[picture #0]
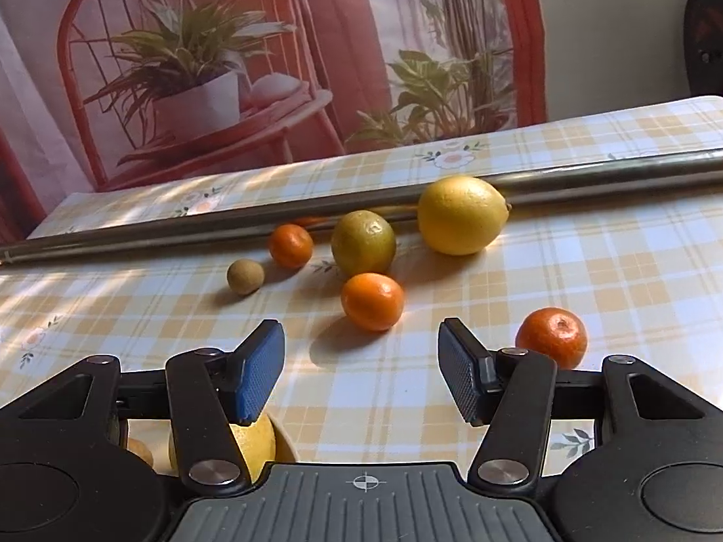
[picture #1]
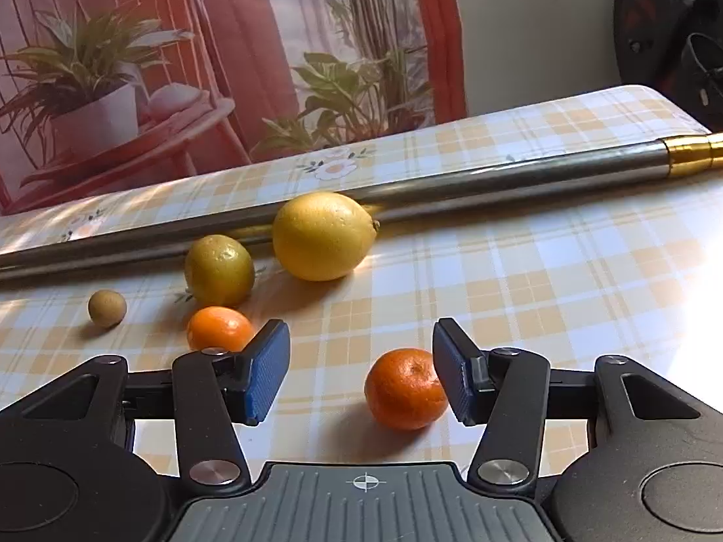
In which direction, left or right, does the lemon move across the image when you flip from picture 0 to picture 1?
left
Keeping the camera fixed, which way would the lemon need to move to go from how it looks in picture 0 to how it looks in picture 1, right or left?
left
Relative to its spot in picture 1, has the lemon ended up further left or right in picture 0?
right
